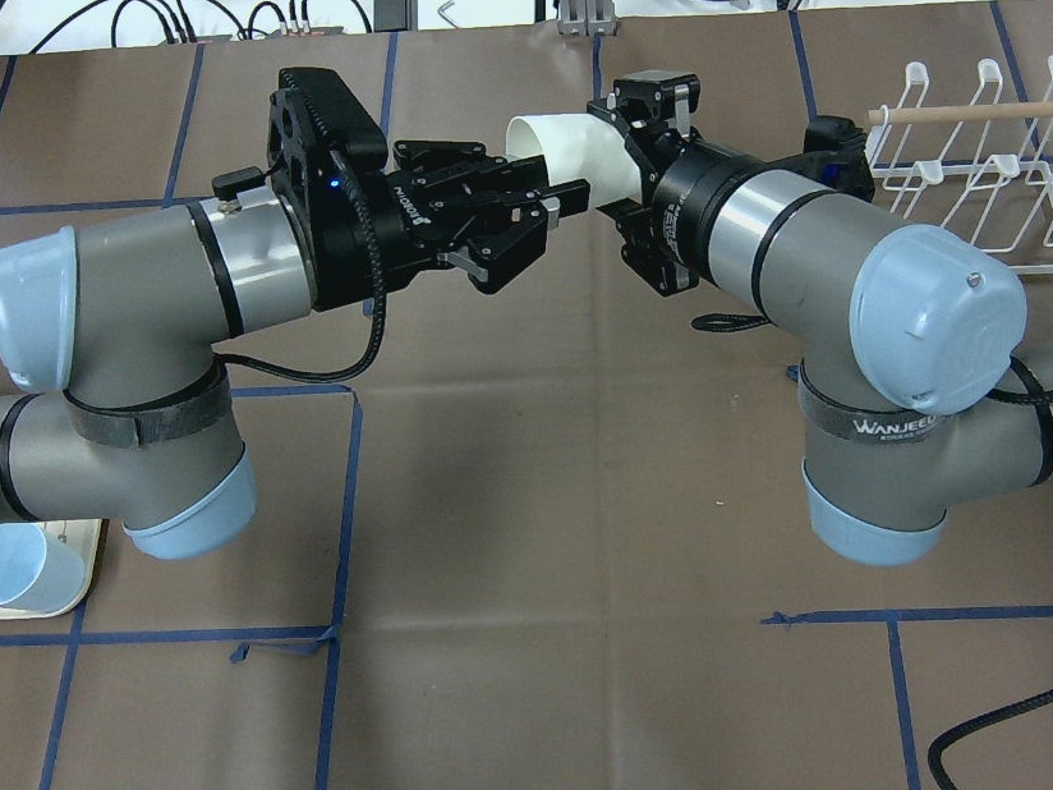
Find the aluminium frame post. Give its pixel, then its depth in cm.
(584, 3), 102.8 cm
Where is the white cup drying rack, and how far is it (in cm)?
(1052, 203), 92.7 cm
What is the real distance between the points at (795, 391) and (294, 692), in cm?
53.4
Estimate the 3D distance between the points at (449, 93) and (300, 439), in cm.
44.6
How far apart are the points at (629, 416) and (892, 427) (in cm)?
44.7
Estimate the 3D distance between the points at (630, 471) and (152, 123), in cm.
70.8
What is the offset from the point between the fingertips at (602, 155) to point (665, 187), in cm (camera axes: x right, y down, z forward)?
3.4, 5.1, -12.3
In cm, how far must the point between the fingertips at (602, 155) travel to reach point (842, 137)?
18.0
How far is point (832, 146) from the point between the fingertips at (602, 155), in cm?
18.0
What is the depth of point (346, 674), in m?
0.779
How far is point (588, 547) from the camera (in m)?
0.816
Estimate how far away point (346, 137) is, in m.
0.446
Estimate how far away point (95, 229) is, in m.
0.448
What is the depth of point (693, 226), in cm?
49.3
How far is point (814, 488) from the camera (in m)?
0.488
